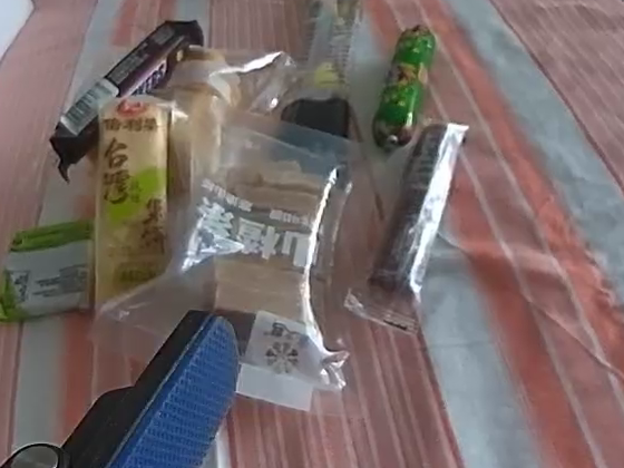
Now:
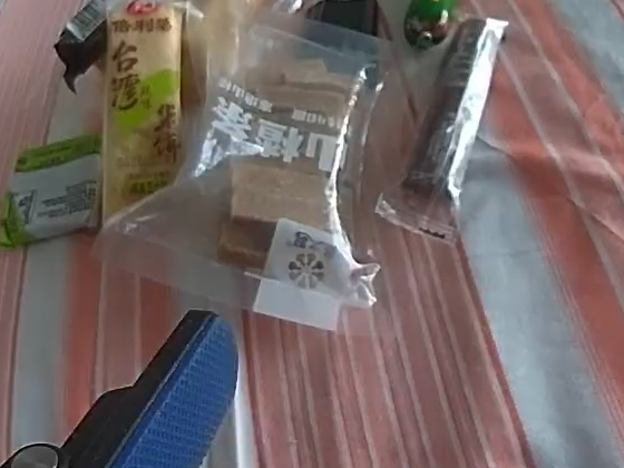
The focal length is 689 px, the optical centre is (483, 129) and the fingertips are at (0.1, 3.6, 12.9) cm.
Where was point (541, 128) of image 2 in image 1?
[497, 228]
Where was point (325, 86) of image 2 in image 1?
[299, 187]
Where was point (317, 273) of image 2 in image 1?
[291, 360]
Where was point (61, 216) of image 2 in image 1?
[55, 296]
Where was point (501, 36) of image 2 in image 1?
[462, 139]
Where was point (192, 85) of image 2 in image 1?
[177, 180]
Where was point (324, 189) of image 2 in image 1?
[298, 284]
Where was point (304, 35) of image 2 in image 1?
[280, 136]
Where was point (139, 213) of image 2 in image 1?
[131, 302]
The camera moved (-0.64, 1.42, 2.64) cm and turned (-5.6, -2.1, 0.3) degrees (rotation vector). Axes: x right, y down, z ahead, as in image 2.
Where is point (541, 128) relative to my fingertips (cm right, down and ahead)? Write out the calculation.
Same point in image 1: (497, 228)
Lens distortion: small
Without the rotation = (497, 228) rotated by (5.6, 2.1, -0.3) degrees = (522, 160)
Parallax in y = 160 - 128 = 32 px
Pixels from centre = 160 - 129 = 31 px
Depth = (focal length × move down - pixels from centre × move ahead) / parallax = (689 × 1.42 - 31 × 2.64) / 32 = (978.38 - 81.84) / 32 = 896.54 / 32 = 28.0 cm
Right of the camera = (x - centre x) × depth / focal length = (541 - 483) × 28.0 / 689 = 2.4 cm
Down from the camera = (y - centre y) × depth / focal length = (128 - 129) × 28.0 / 689 = 0.0 cm
Offset = (right, down, depth) - fingertips = (2.4, 0.0, 28.0) - (0.1, 3.6, 12.9) = (2.3, -3.6, 15.1) cm
Between the fingers? no
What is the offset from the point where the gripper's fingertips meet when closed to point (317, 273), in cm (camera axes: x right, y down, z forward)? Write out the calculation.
Same point in image 1: (291, 360)
Lens distortion: too large to triangulate
Depth by eye ≈ 22.5 cm
Right of the camera ≈ -5.6 cm
Down from the camera ≈ 4.9 cm
Offset = (right, down, depth) - fingertips = (-5.6, 4.9, 22.5) - (0.1, 3.6, 12.9) = (-5.7, 1.3, 9.6) cm
Between the fingers? no
